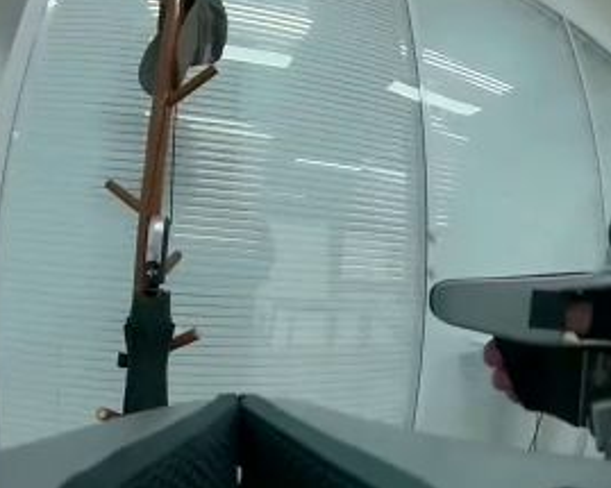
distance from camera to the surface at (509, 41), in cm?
About 122.4 cm from the camera.
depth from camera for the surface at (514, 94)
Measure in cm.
Depth: 118.2 cm.
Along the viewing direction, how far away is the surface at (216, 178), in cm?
76.4 cm or so.
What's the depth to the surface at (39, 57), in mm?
I'd say 602 mm.
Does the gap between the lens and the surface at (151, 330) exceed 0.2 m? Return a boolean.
True
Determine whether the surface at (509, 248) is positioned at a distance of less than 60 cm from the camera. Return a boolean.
False
